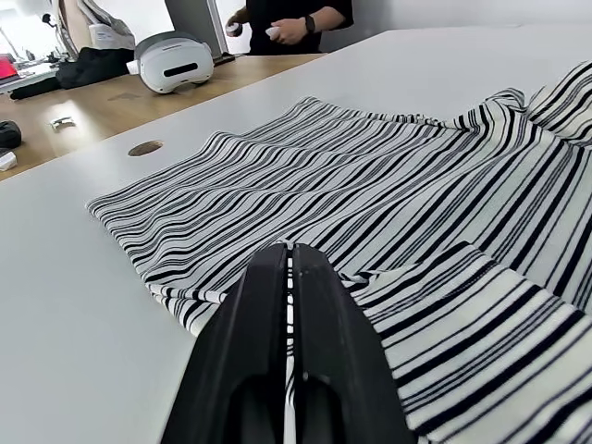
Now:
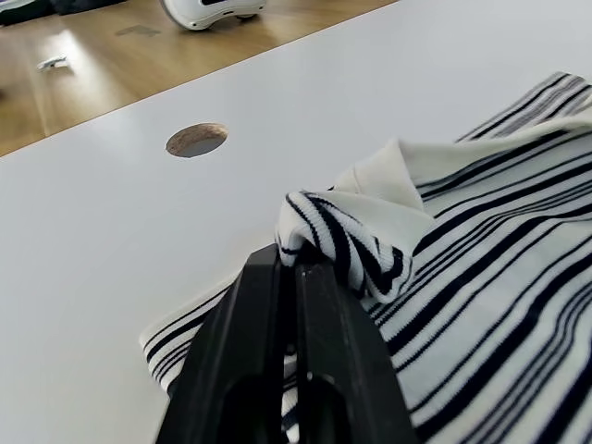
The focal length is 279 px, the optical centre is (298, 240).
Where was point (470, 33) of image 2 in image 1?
[331, 81]
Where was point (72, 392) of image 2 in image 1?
[67, 239]
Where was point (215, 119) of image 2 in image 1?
[162, 139]
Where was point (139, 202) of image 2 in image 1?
[109, 178]
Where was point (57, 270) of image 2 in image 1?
[62, 207]
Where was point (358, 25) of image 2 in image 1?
[269, 82]
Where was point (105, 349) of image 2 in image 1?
[84, 225]
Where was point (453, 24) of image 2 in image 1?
[326, 77]
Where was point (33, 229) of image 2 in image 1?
[49, 196]
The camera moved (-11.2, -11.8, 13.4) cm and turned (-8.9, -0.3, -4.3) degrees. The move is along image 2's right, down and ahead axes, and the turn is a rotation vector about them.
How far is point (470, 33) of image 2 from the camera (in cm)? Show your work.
Same point in image 1: (331, 81)
Lens distortion: small
Corrected for the turn = (331, 81) rotated by (8.9, 0.3, 4.3) degrees = (351, 21)
Shift in x = 351 - 470 = -119 px
Pixels from centre = 351 - 298 = 53 px
Depth = (focal length * move right - pixels from centre * move ahead) / shift = (279 * (-11.2) - 53 * 13.4) / (-119) = (-3124.8 - 710.2) / (-119) = -3835 / (-119) = 32.2 cm
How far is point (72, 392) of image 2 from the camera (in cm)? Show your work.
Same point in image 1: (67, 239)
Lens distortion: small
Corrected for the turn = (67, 239) rotated by (8.9, 0.3, 4.3) degrees = (68, 178)
Shift in y = 178 - 392 = -214 px
Pixels from centre = 178 - 240 = -62 px
Depth = (focal length * move down - pixels from centre * move ahead) / shift = (279 * (-11.8) - (-62) * 13.4) / (-214) = (-3292.2 - (-830.8)) / (-214) = -2461.4 / (-214) = 11.5 cm
